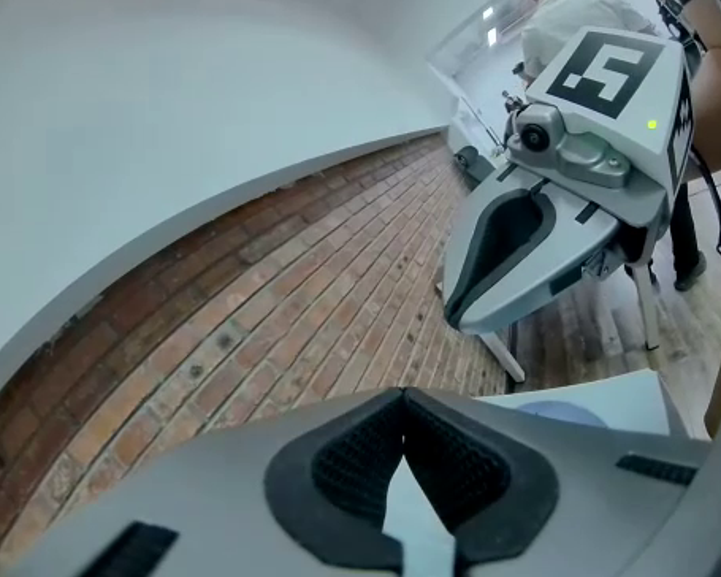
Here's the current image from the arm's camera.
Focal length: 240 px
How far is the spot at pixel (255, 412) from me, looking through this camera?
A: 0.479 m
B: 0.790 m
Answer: A
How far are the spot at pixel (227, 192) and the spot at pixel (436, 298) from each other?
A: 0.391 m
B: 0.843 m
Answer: B
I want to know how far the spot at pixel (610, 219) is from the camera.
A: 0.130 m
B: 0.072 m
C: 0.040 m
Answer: B
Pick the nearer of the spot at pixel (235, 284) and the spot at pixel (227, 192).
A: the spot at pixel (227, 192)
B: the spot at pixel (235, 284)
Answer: A
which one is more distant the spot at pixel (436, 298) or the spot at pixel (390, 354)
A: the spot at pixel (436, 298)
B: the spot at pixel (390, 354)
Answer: A
